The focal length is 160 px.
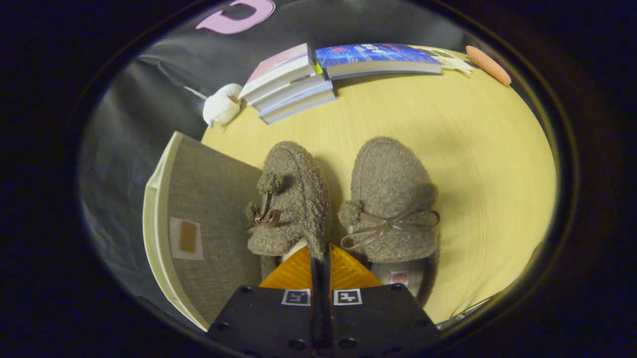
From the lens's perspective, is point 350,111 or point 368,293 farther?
point 350,111

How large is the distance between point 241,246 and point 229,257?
24 millimetres

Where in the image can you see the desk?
(488, 163)

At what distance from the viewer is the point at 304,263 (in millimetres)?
105

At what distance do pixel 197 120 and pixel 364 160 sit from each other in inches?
34.40

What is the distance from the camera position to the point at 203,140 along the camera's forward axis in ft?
1.653

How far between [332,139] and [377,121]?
0.081 meters

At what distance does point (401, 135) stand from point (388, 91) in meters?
0.132

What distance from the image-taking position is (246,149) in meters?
0.330

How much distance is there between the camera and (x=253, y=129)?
35.8cm

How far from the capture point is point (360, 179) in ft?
0.475

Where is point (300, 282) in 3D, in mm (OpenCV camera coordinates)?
(-14, 67, 81)

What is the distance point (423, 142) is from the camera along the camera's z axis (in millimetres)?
184

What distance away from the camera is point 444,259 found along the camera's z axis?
12.2cm

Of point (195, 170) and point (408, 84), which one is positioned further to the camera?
point (408, 84)

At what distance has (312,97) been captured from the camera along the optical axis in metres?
0.270

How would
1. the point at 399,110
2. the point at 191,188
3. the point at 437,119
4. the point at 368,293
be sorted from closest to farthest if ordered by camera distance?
the point at 368,293
the point at 191,188
the point at 437,119
the point at 399,110

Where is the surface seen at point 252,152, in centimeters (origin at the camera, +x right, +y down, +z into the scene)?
(-15.0, -8.1, 31.6)
